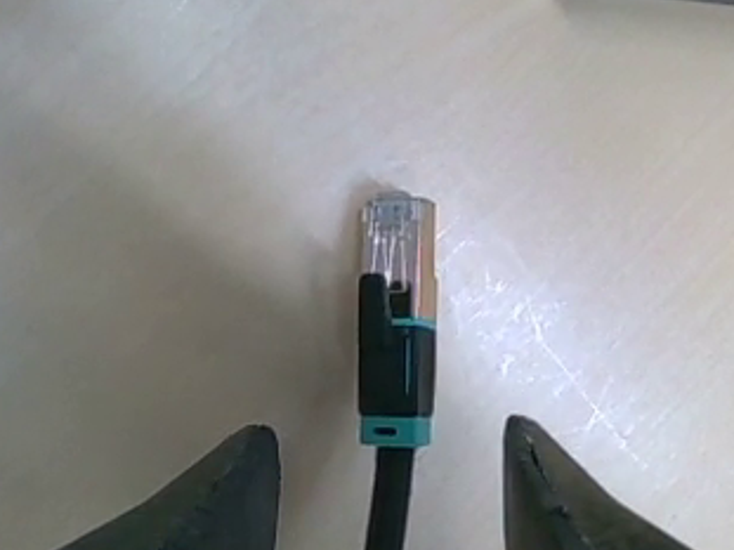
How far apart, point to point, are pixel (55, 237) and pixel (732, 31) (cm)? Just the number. 13.5
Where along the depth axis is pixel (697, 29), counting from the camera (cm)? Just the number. 18.4
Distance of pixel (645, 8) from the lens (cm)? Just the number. 18.0
